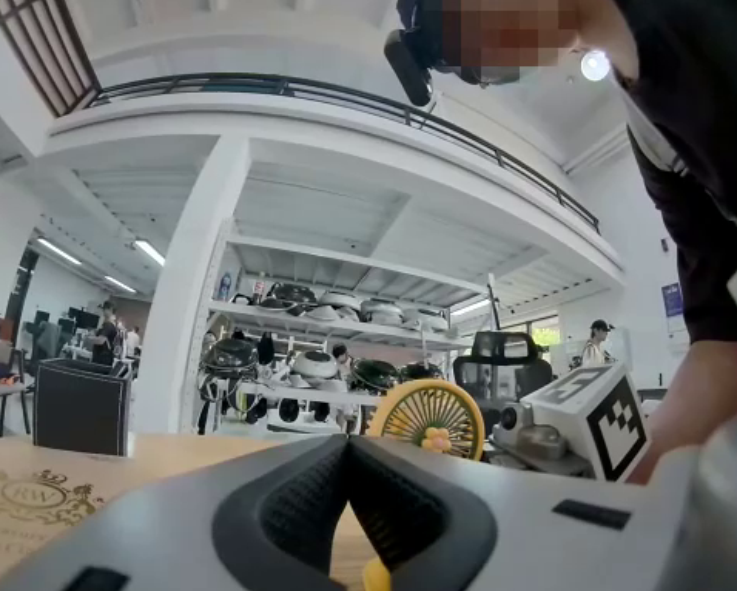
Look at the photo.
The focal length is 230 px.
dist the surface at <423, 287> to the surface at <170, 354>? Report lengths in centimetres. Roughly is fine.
It's about 176 cm.
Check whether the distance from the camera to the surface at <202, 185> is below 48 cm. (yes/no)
No
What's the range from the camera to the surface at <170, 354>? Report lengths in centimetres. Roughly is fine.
About 90 cm.
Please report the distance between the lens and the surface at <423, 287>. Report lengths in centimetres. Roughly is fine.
Approximately 187 cm.
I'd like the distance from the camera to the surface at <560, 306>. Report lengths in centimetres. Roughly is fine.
The surface at <560, 306> sits about 396 cm away.
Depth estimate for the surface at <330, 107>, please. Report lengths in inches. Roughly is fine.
About 62 in from the camera.
